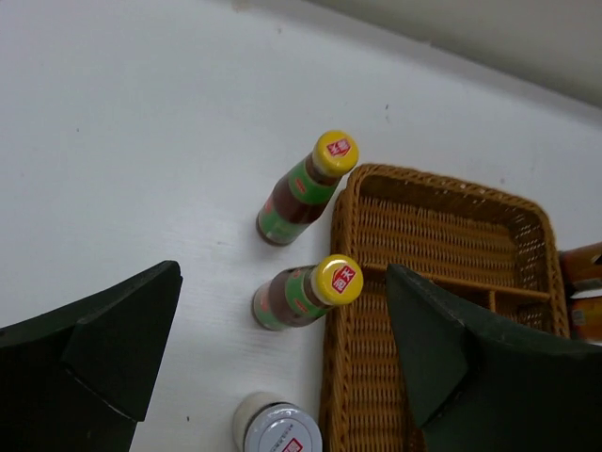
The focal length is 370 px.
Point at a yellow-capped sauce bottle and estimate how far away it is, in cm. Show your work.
Position in the image: (297, 201)
Edge pixels: (289, 170), (325, 205)
Span in pixels = √((325 - 289)² + (205 - 170)²) = 50 px
Actual span ≈ 4.3 cm
Depth = focal length × actual span / span in pixels = 370 × 4.3 / 50 = 31.8 cm
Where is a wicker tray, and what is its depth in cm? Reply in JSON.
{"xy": [482, 240], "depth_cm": 51.1}
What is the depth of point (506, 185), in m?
0.565
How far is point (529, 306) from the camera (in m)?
0.476
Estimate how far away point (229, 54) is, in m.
0.493
